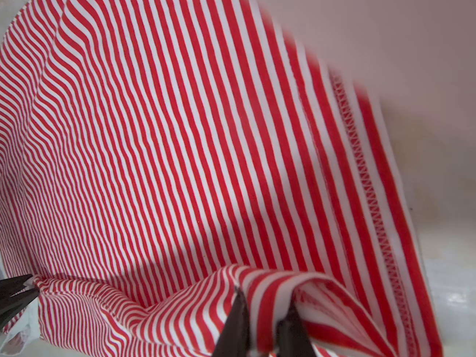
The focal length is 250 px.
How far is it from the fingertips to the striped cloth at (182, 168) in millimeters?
104 mm
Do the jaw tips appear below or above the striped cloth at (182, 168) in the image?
below
